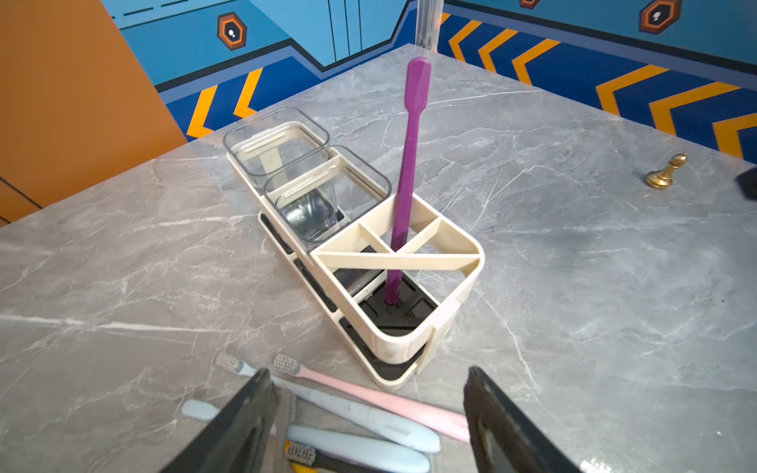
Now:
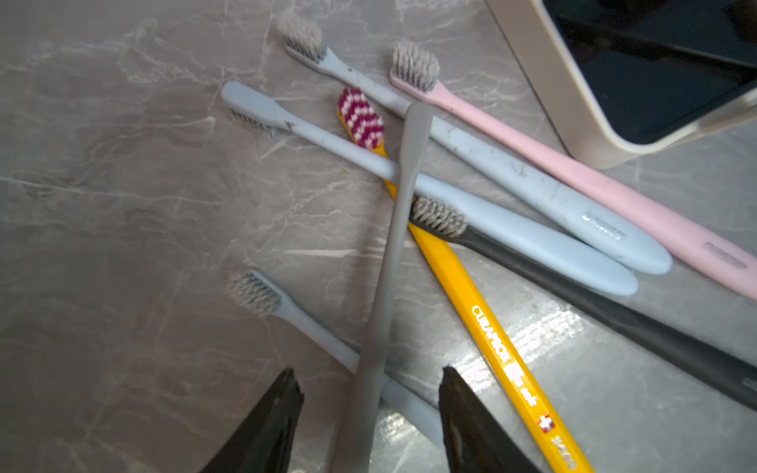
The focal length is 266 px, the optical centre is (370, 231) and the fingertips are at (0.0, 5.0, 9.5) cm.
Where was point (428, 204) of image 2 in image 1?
[294, 449]
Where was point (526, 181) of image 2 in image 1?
[352, 413]
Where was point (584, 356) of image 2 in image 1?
out of view
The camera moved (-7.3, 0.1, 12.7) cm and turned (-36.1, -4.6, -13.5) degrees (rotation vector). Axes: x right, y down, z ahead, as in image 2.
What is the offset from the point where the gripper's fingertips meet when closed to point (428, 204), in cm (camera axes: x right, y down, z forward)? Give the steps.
Match in image 1: (294, 449)
Lens distortion: small
Without the rotation = (294, 449) rotated by (36.1, 4.6, 13.5) degrees = (310, 231)
Parallax in x = 310 - 428 = -118 px
Pixels from centre = 310 - 370 = -60 px
Depth = (focal length × move right - pixels from centre × move ahead) / parallax = (266 × (-7.3) - (-60) × 12.7) / (-118) = (-1941.8 - (-762)) / (-118) = -1179.8 / (-118) = 10.0 cm
Right of the camera = (x - centre x) × depth / focal length = (428 - 370) × 10.0 / 266 = 2.2 cm
Down from the camera = (y - centre y) × depth / focal length = (204 - 231) × 10.0 / 266 = -1.0 cm
From the fingertips = (right, down, depth) - fingertips = (2.2, -1.0, 10.0) - (0.0, 5.0, 9.5) = (2.2, -6.0, 0.5) cm
Between the fingers? no
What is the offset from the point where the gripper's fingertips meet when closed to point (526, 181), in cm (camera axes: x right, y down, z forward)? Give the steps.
Match in image 1: (352, 413)
Lens distortion: small
Without the rotation = (352, 413) rotated by (36.1, 4.6, 13.5) degrees = (358, 219)
Parallax in x = 358 - 526 = -168 px
Pixels from centre = 358 - 370 = -12 px
Depth = (focal length × move right - pixels from centre × move ahead) / parallax = (266 × (-7.3) - (-12) × 12.7) / (-168) = (-1941.8 - (-152.4)) / (-168) = -1789.4 / (-168) = 10.7 cm
Right of the camera = (x - centre x) × depth / focal length = (526 - 370) × 10.7 / 266 = 6.3 cm
Down from the camera = (y - centre y) × depth / focal length = (181 - 231) × 10.7 / 266 = -2.0 cm
From the fingertips = (right, down, depth) - fingertips = (6.3, -2.0, 10.7) - (0.0, 5.0, 9.5) = (6.3, -7.0, 1.2) cm
Between the fingers? no
